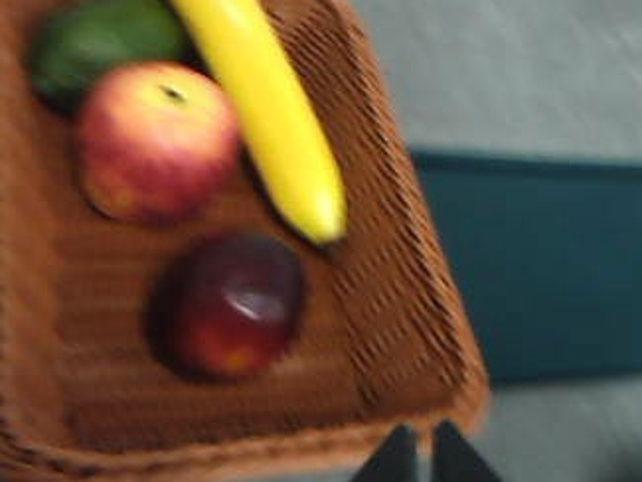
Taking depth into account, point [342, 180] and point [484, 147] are 6 inches apart.
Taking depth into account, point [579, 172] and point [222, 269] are 12 inches apart.
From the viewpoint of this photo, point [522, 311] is 19 inches away.
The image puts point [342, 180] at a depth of 18 inches.
